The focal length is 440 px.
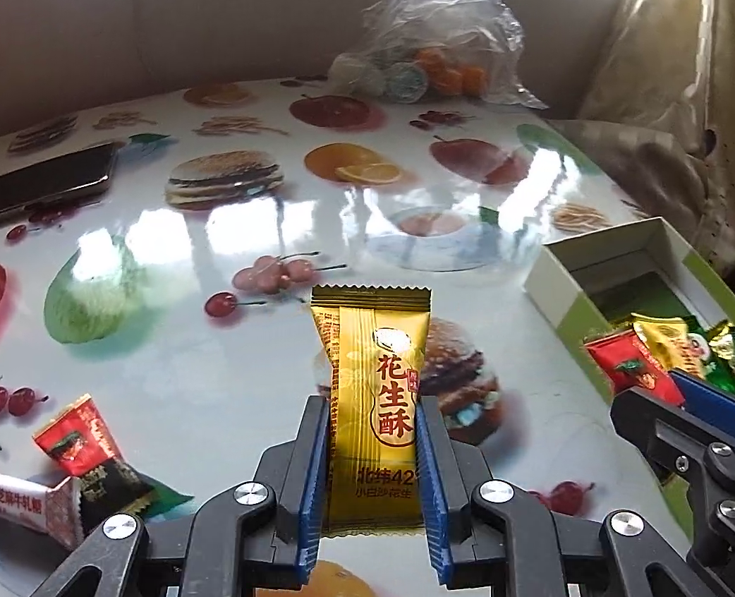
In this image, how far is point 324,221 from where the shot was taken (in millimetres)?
293

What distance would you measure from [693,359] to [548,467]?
0.099m

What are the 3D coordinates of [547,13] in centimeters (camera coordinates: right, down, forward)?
(28.5, -45.0, 53.5)

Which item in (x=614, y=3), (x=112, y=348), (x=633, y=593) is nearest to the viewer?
(x=633, y=593)

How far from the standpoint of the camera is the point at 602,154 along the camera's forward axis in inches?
22.62

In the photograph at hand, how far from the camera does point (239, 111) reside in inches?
15.86

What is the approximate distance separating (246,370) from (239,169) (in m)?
0.188

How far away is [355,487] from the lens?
0.105 m

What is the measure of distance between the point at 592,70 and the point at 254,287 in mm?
720

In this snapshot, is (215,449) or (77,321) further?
(77,321)

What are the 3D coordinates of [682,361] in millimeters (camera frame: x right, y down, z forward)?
(163, 32, 180)

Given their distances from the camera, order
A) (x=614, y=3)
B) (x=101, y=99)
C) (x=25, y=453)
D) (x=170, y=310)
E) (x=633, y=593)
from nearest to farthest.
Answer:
(x=633, y=593)
(x=25, y=453)
(x=170, y=310)
(x=101, y=99)
(x=614, y=3)

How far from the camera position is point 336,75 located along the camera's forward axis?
0.430 m

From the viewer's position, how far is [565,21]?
1.803ft

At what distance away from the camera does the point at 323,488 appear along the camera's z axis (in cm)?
9.4

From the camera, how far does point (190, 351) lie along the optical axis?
21.4 cm

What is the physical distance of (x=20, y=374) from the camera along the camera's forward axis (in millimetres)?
186

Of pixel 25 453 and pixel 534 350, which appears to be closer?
pixel 25 453

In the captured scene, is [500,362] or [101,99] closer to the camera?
[500,362]

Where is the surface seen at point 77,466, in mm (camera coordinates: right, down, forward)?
(-126, 73, 148)

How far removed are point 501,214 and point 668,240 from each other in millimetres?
142

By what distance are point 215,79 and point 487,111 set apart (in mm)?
331

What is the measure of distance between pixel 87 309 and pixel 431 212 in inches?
9.57
